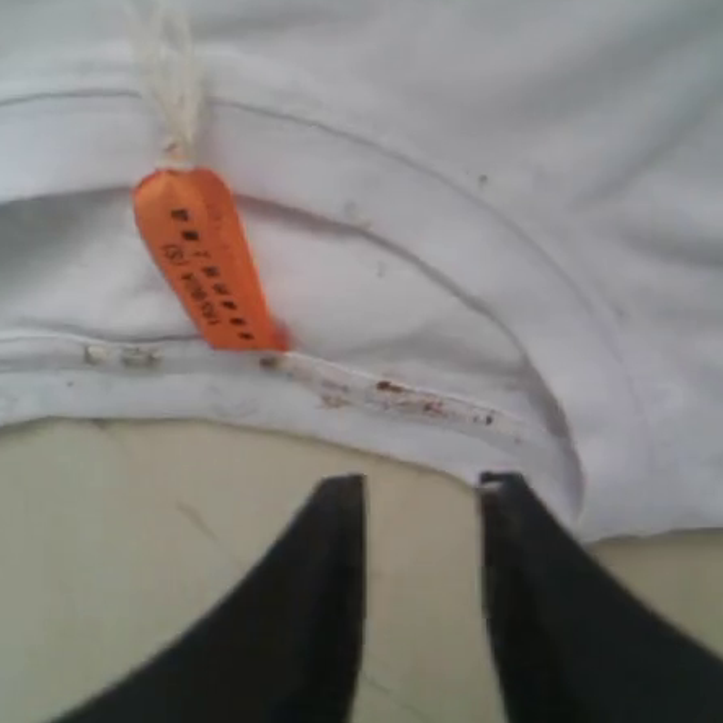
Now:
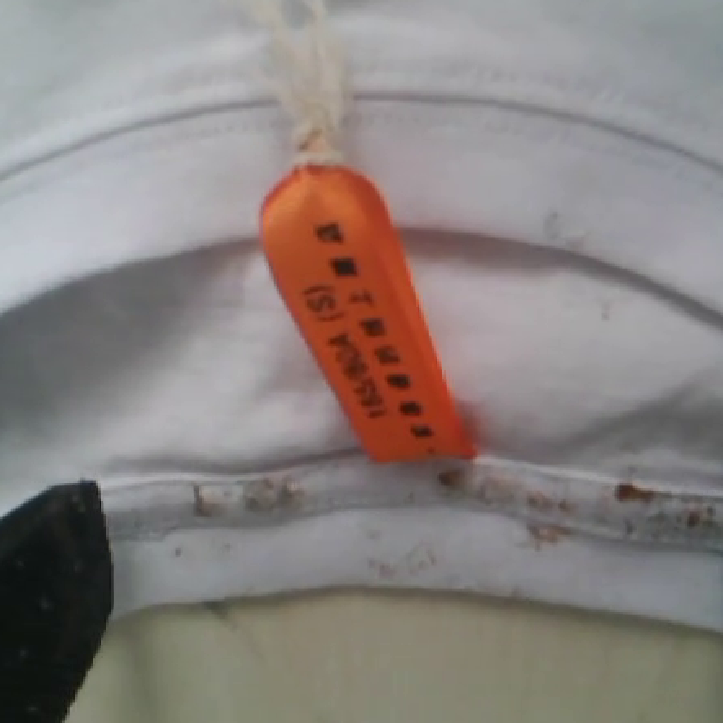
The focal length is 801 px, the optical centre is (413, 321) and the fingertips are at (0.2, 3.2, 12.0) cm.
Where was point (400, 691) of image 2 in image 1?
[230, 486]
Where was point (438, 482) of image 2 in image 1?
[260, 364]
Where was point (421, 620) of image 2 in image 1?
[247, 445]
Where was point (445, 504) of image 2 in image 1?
[266, 377]
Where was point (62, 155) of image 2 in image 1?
out of view
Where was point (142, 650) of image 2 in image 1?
[43, 442]
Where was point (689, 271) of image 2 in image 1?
[437, 254]
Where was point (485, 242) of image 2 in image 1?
[302, 214]
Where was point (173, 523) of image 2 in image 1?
[68, 365]
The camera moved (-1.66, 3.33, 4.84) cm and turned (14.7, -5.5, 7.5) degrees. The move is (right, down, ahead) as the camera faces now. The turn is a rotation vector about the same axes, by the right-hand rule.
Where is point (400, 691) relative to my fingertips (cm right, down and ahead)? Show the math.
Match in image 1: (230, 486)
Lens distortion: small
Without the rotation = (230, 486) rotated by (-14.7, 5.5, -7.5) degrees = (335, 732)
Parallax in x = 335 - 400 = -65 px
Pixels from centre = 335 - 413 = -78 px
Depth = (focal length * move right - pixels from centre * move ahead) / parallax = (801 * (-1.66) - (-78) * 4.84) / (-65) = (-1329.66 - (-377.52)) / (-65) = -952.14 / (-65) = 14.6 cm
Right of the camera = (x - centre x) * depth / focal length = (400 - 413) * 14.6 / 801 = -0.2 cm
Down from the camera = (y - centre y) * depth / focal length = (691 - 321) * 14.6 / 801 = 6.7 cm
From the fingertips = (right, down, depth) - fingertips = (-0.2, 6.7, 14.6) - (0.2, 3.2, 12.0) = (-0.4, 3.5, 2.6) cm
Between the fingers? no
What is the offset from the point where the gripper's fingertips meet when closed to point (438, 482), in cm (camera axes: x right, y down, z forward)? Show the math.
Match in image 1: (260, 364)
Lens distortion: small
Without the rotation = (260, 364) rotated by (-14.7, 5.5, -7.5) degrees = (354, 591)
Parallax in y = 591 - 482 = 109 px
Pixels from centre = 591 - 321 = 270 px
Depth = (focal length * move down - pixels from centre * move ahead) / parallax = (801 * 3.33 - 270 * 4.84) / 109 = (2667.33 - 1306.8) / 109 = 1360.53 / 109 = 12.5 cm
Right of the camera = (x - centre x) * depth / focal length = (438 - 413) * 12.5 / 801 = 0.4 cm
Down from the camera = (y - centre y) * depth / focal length = (482 - 321) * 12.5 / 801 = 2.5 cm
From the fingertips = (right, down, depth) - fingertips = (0.4, 2.5, 12.5) - (0.2, 3.2, 12.0) = (0.2, -0.7, 0.5) cm
Between the fingers? maybe
